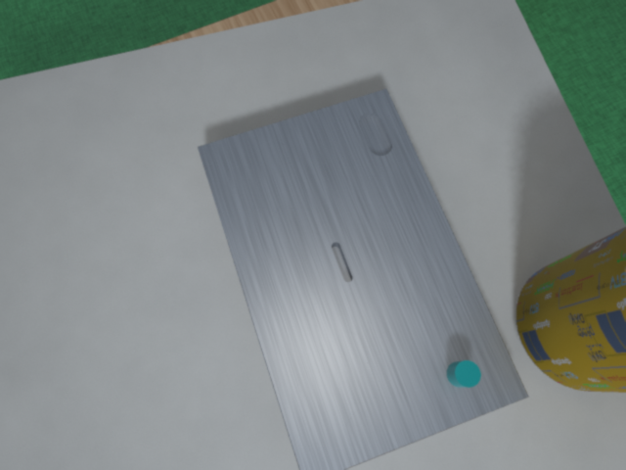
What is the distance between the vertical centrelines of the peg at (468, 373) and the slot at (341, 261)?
8.4 cm

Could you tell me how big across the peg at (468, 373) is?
1.3 cm

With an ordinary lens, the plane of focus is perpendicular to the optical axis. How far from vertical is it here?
73 deg

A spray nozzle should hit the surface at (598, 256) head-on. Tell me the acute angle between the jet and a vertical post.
90 deg

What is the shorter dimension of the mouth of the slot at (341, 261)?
0.5 cm

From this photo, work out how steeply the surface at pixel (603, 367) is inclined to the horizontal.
90 deg

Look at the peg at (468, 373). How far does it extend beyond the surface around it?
1.5 cm

